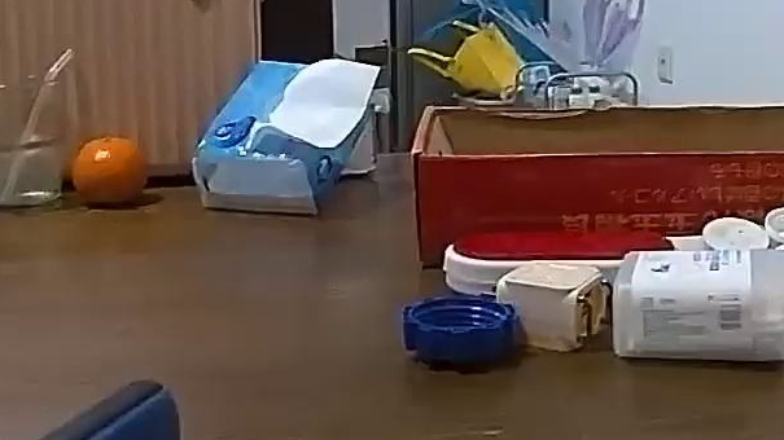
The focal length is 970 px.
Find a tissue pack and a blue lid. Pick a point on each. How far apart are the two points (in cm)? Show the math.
Tissue pack: at (283, 137), depth ≈ 70.3 cm
Blue lid: at (458, 328), depth ≈ 43.9 cm
Offset in the image plane ≈ 16.5 cm
Depth offset = 70.3 − 43.9 = 26.4 cm
Distance = √(offset in the image plane² + depth offset²) = √(16.5² + 26.4²) = 31.1 cm
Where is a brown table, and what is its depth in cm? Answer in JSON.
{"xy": [263, 312], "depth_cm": 51.2}
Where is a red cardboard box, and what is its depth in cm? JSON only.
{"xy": [665, 183], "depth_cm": 58.5}
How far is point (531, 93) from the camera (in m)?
2.69
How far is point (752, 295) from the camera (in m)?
0.42
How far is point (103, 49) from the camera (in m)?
0.80
